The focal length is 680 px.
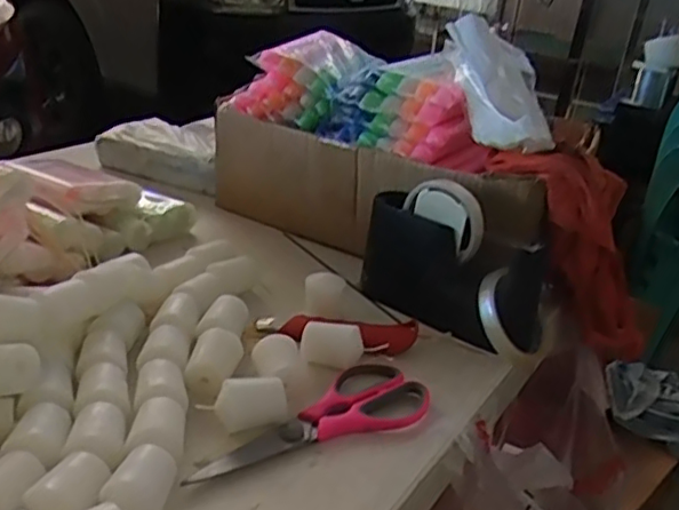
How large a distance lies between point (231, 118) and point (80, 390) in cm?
43.0

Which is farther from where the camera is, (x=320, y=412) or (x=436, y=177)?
(x=436, y=177)

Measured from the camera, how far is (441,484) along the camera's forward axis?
50.5cm

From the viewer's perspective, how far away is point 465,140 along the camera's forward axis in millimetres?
735

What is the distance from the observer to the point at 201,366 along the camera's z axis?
53.7cm

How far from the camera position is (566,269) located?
686 millimetres

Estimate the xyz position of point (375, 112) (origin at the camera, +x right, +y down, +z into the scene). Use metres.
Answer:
(0.039, -0.155, 0.742)

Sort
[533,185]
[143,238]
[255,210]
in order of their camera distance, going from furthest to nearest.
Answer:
1. [255,210]
2. [143,238]
3. [533,185]

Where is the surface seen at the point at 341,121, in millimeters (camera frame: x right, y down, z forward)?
(2, -152, 780)

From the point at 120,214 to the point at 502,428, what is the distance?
51.8cm

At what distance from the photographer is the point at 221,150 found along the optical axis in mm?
881

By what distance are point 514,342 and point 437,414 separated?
115mm

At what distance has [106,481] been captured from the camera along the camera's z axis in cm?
43.0

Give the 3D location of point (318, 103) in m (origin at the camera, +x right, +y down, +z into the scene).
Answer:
(-0.025, -0.179, 0.809)

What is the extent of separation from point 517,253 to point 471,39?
0.221 meters

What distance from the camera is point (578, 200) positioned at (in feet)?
2.190

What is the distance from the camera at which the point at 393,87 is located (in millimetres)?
738

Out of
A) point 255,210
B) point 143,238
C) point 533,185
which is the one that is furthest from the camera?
point 255,210

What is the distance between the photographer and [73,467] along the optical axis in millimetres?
420

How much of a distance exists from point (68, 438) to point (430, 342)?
1.078ft

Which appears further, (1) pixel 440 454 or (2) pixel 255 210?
(2) pixel 255 210

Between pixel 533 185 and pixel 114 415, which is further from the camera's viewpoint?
pixel 533 185

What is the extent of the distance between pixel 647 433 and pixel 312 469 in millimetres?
766
